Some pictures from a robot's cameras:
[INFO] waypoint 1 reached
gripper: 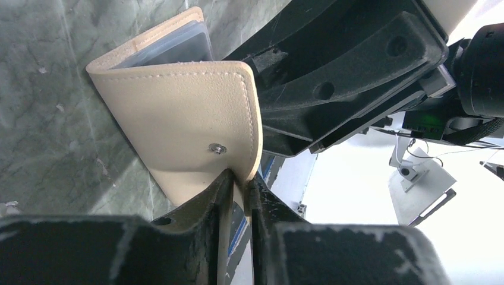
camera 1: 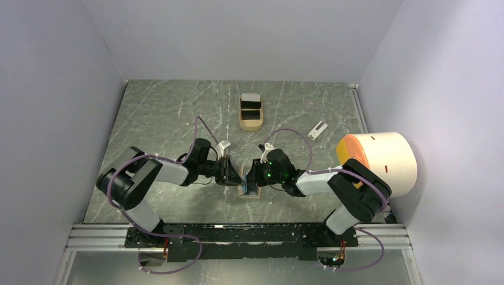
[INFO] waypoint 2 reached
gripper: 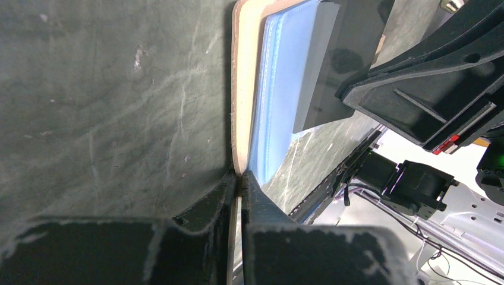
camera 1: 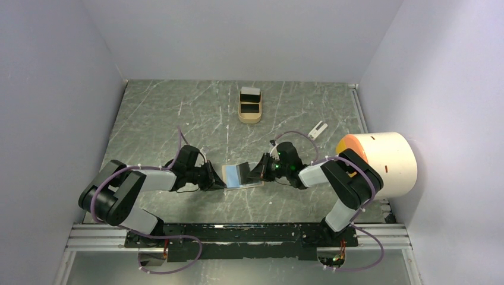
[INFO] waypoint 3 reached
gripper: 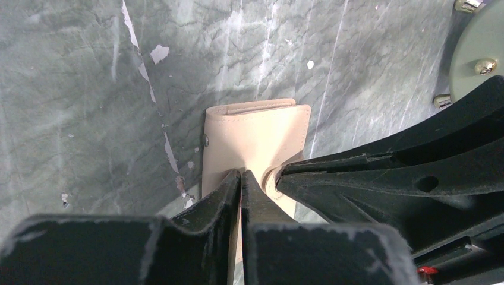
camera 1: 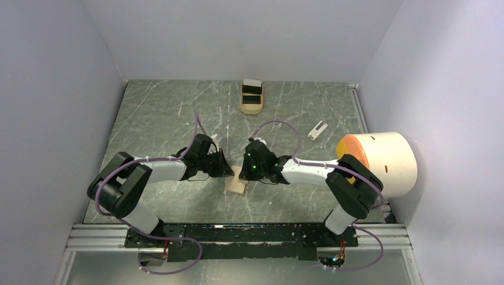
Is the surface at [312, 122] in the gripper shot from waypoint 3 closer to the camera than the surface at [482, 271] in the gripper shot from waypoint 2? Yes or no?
Yes
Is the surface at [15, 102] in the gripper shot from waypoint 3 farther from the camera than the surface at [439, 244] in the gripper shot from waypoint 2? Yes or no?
No
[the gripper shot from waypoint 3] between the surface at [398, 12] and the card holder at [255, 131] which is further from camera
The surface at [398, 12]
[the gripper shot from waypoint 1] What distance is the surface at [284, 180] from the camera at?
About 53cm
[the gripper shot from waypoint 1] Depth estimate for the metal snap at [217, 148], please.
About 13cm
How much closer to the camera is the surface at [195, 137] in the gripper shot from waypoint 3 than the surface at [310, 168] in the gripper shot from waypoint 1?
77cm
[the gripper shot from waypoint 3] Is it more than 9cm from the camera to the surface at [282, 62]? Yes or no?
Yes
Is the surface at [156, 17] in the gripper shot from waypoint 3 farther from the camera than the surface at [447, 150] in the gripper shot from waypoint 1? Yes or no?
No
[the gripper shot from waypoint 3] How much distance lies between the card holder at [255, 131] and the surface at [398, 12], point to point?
About 22cm
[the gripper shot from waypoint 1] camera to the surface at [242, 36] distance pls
About 23cm
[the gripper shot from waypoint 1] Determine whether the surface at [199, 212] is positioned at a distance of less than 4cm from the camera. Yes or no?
No
